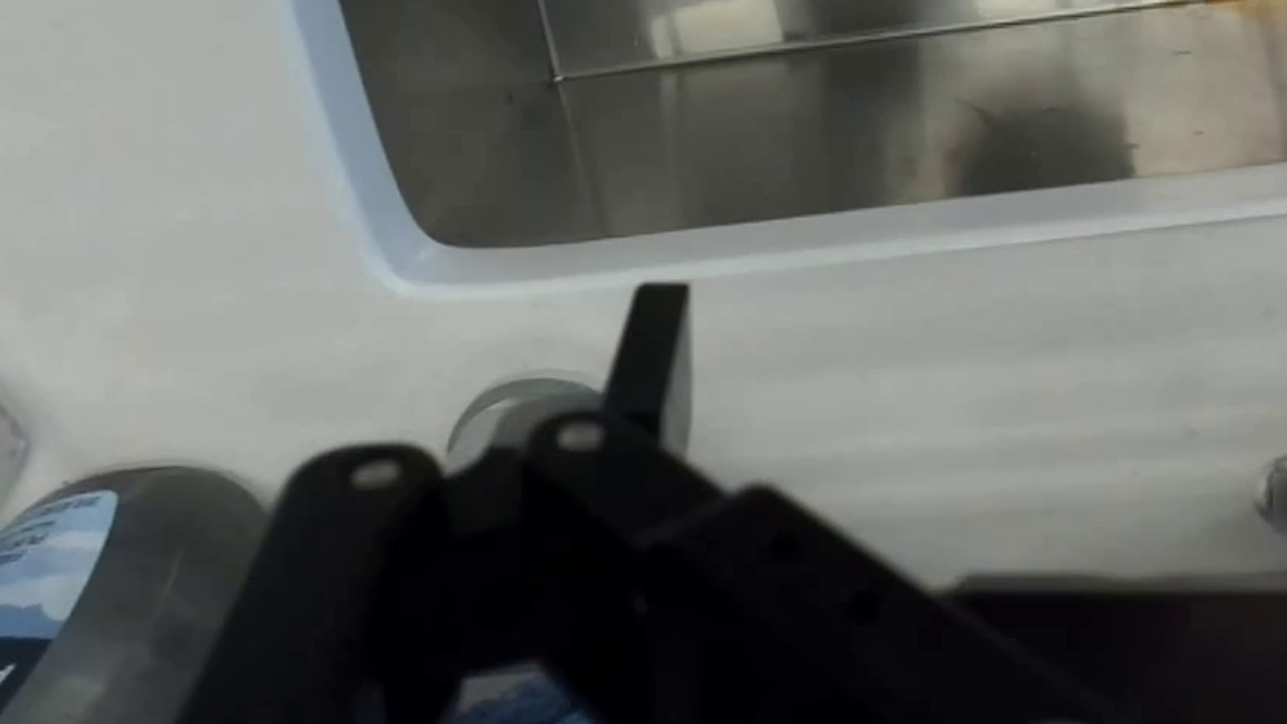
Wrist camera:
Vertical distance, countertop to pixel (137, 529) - 0.9 inches.
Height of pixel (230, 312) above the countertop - 0.0 inches.
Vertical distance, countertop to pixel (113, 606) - 1.7 inches.
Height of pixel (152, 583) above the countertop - 1.4 inches.
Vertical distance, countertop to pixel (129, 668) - 2.1 inches.
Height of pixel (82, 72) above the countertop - 0.0 inches.
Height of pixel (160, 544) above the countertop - 1.0 inches.
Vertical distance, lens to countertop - 8.2 inches.
